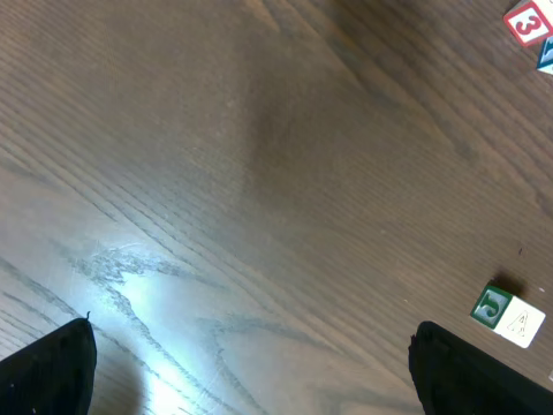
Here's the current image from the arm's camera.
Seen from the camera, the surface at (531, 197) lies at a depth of 308 mm.
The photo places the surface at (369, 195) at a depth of 290 mm.
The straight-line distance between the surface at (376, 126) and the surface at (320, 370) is 193 mm.
